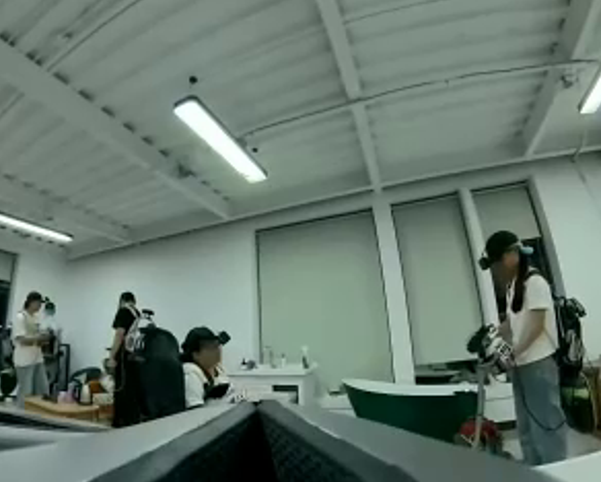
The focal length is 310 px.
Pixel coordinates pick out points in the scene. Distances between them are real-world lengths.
What is the direct line distance between the spot at pixel (462, 301) and the spot at pixel (241, 299)?
=> roughly 2.60 meters
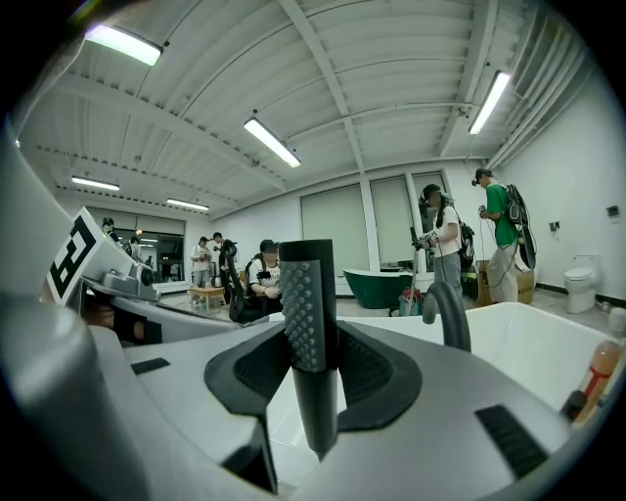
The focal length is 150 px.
What is the direct line distance between the spot at pixel (336, 152) and the spot at pixel (344, 133)?
=> roughly 0.50 meters
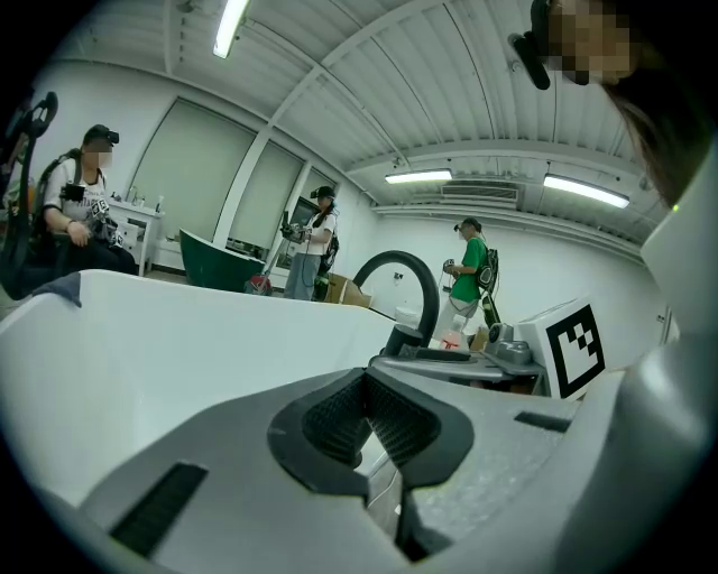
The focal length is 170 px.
What is the direct line distance between the spot at pixel (356, 207) and the spot at pixel (321, 155)?
=> roughly 1.43 meters
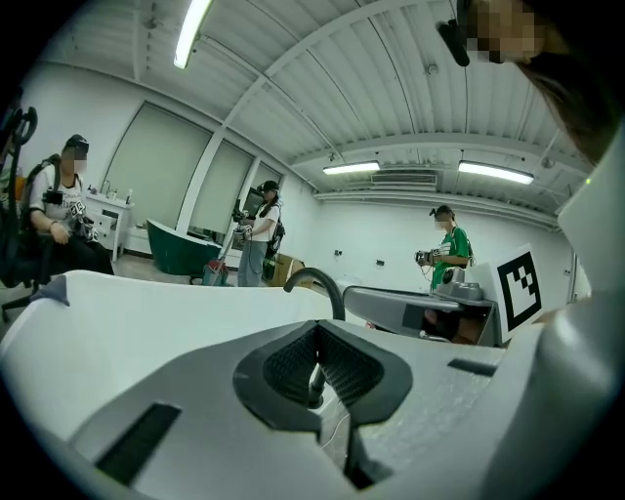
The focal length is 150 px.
What is the direct line distance between the spot at pixel (249, 122) and the spot at pixel (364, 193)?
=> roughly 2.88 meters
